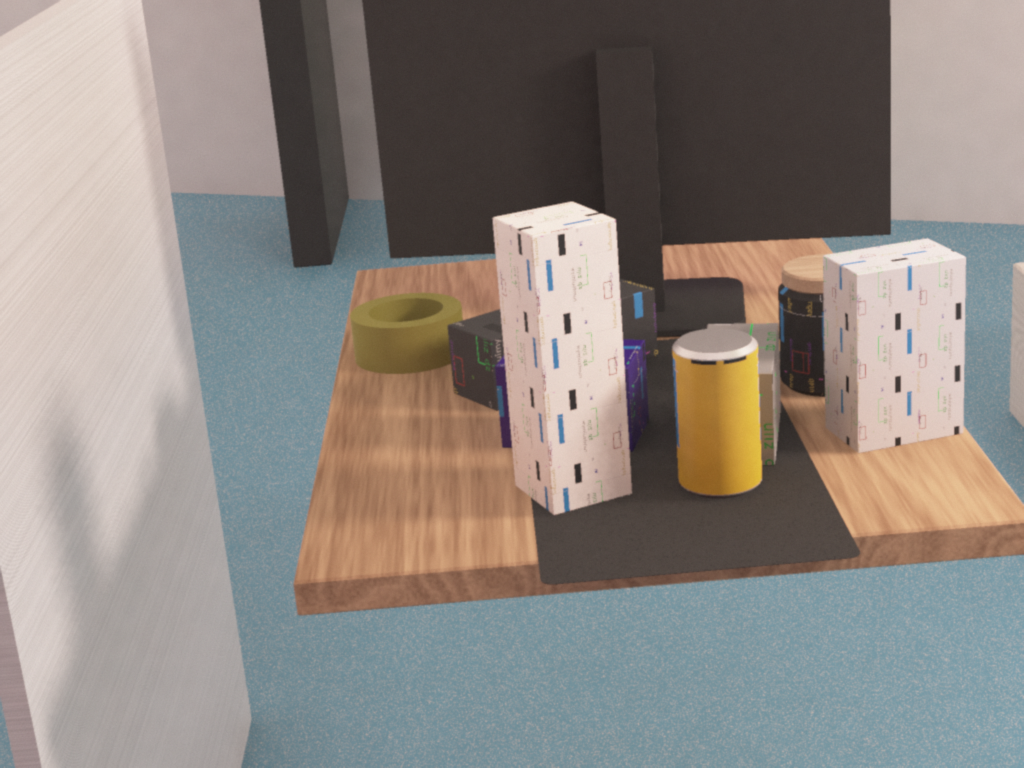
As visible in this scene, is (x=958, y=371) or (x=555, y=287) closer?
(x=555, y=287)

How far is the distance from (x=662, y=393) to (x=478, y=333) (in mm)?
179

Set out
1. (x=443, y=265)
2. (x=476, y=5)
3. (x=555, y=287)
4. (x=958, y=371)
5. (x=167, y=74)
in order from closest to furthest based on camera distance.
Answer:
(x=555, y=287) < (x=958, y=371) < (x=476, y=5) < (x=443, y=265) < (x=167, y=74)

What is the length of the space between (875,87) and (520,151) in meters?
0.361

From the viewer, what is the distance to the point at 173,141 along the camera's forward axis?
16.785 feet

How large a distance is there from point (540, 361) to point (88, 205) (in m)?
0.540

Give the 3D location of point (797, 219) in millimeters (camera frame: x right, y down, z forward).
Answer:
(292, -168, 1725)

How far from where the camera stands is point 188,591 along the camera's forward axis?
74.76 inches

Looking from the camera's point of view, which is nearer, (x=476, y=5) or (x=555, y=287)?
(x=555, y=287)

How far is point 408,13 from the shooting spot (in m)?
1.691

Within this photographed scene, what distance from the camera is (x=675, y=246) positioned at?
6.588 feet

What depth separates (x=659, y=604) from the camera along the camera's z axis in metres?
2.450

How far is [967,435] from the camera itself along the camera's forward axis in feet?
4.623

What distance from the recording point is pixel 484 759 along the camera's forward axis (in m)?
2.107

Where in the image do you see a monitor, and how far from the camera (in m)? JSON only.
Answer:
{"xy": [634, 126], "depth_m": 1.681}

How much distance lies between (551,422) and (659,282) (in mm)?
474

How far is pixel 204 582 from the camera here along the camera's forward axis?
1997mm

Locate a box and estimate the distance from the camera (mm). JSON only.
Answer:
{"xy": [894, 344], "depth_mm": 1367}

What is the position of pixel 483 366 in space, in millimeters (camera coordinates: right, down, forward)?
(-26, -16, 1542)
